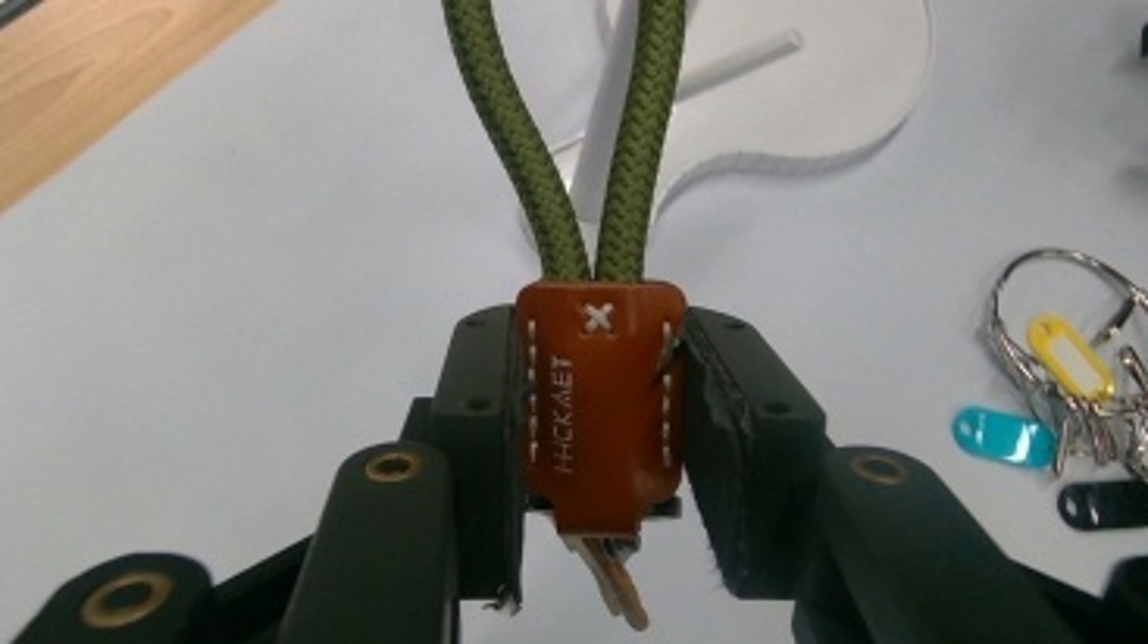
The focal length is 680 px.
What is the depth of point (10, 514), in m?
0.249
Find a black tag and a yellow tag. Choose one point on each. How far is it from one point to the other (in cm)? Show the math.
Black tag: at (1096, 504), depth ≈ 29.9 cm
Yellow tag: at (1065, 354), depth ≈ 31.7 cm
Difference across the image ≈ 6.7 cm
Depth difference = 31.7 - 29.9 = 1.8 cm
Total distance = √(difference across the image² + depth difference²) = √(6.7² + 1.8²) = 6.9 cm
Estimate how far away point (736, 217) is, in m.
0.315
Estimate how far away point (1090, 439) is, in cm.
30.1
